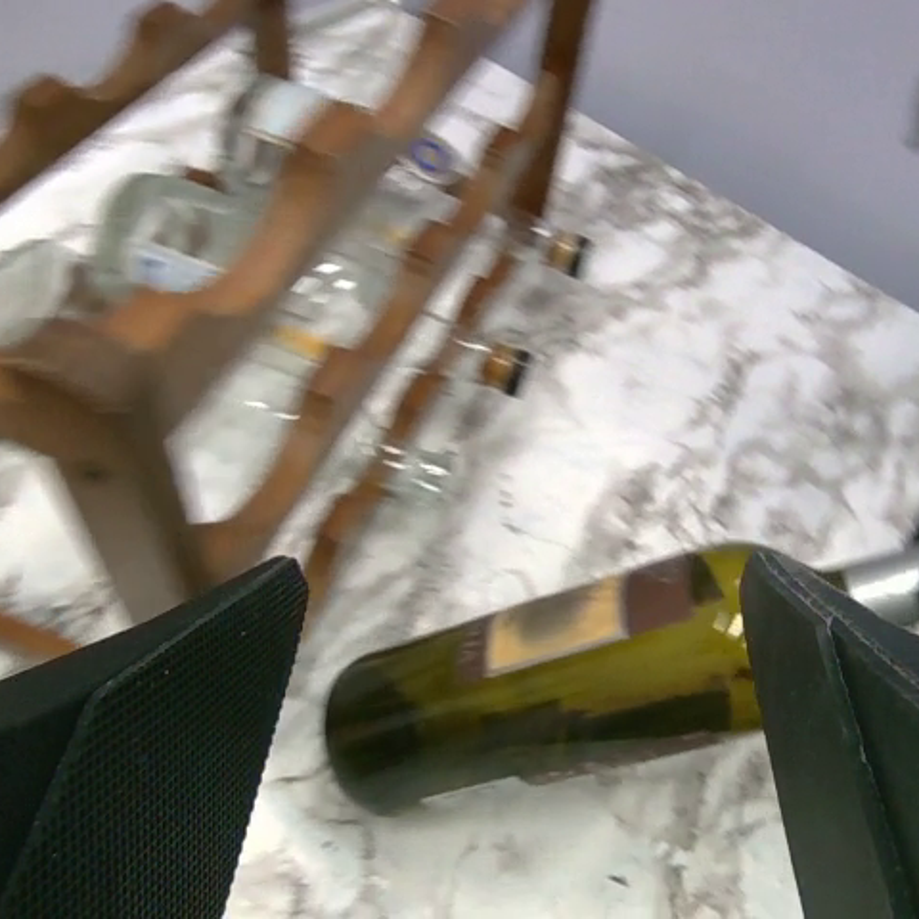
Toward the wine rack at (x=83, y=391): does the wine bottle go closer to the camera or farther from the camera?
Closer
Along the horizontal axis of the image, is the wine bottle left or right of the wine rack at (x=83, y=391)?
Right
The wine bottle won't move. To reach it, does the wine rack at (x=83, y=391) go up or down in the image?
Down
